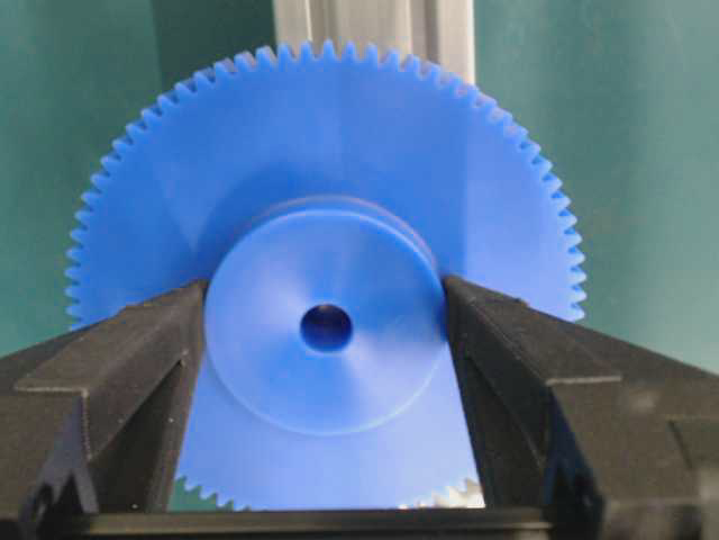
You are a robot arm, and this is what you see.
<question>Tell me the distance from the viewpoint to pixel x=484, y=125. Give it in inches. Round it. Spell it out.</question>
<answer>Six inches.</answer>
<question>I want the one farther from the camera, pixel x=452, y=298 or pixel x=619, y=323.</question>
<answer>Pixel x=619, y=323.</answer>
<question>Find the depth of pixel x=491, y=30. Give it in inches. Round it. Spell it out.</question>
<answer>Nine inches.</answer>
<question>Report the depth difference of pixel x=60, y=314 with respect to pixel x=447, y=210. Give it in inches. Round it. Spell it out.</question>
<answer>Four inches.</answer>
